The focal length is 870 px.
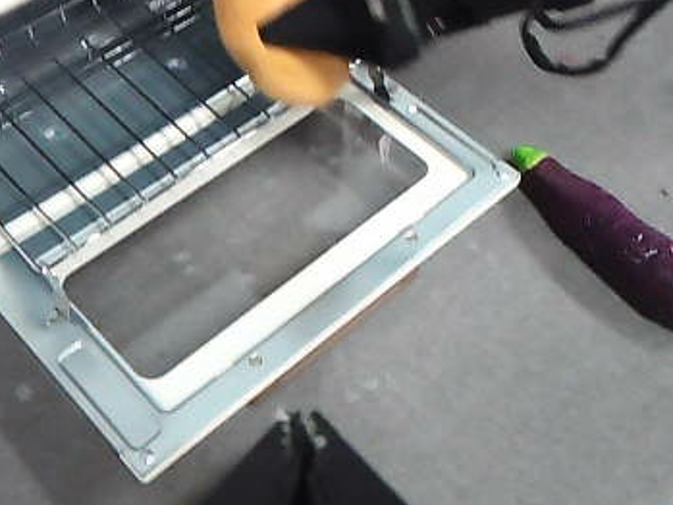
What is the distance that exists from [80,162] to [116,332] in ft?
0.365

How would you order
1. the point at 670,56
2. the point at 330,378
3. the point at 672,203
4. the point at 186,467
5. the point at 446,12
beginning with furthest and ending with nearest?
the point at 670,56, the point at 672,203, the point at 330,378, the point at 186,467, the point at 446,12

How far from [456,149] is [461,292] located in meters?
0.088

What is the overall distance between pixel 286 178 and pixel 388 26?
0.581 ft

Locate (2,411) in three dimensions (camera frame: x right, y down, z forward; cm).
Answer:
(-18.7, 8.9, 48.5)

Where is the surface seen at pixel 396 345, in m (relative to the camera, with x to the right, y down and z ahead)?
(0.035, 0.056, 0.520)

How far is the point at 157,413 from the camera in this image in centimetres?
43.5

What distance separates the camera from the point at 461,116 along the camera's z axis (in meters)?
0.625

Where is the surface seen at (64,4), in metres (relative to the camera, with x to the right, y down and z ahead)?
(-0.189, -0.172, 0.606)

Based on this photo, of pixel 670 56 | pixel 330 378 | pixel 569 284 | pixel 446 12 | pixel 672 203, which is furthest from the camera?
pixel 670 56

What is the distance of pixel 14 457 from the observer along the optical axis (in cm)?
47.1

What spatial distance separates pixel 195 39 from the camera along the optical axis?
0.615 metres

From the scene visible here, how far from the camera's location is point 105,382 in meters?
0.444

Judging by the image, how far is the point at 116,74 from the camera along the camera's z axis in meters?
0.591

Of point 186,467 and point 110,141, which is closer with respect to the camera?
point 186,467

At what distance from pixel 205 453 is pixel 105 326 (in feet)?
0.336

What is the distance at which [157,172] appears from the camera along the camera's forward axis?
0.535 metres

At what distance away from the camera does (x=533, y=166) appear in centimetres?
57.3

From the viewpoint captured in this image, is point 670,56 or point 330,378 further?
point 670,56

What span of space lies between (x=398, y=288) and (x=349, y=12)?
0.572ft

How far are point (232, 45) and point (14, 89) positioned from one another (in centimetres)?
18.4

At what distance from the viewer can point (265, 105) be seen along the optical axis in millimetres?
566

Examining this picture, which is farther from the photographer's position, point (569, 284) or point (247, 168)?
point (247, 168)
